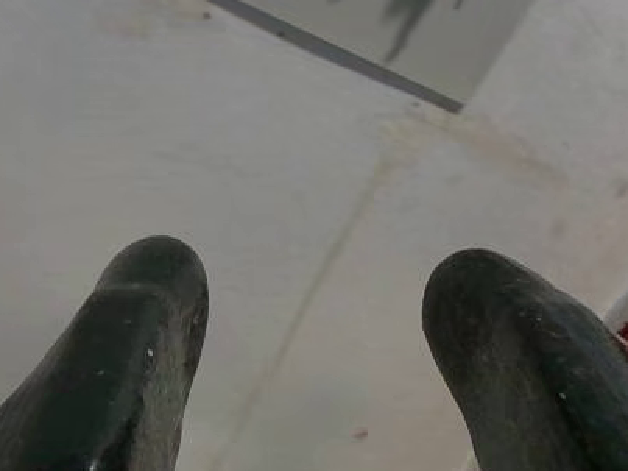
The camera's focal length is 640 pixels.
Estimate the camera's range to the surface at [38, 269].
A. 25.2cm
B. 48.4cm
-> B
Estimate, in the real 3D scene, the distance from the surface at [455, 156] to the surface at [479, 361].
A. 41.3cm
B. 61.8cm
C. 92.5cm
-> A
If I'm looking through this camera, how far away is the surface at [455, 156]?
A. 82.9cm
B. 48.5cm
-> B
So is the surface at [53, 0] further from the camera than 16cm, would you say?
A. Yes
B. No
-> A
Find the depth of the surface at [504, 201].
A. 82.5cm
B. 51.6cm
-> B
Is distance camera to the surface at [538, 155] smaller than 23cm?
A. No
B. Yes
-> A
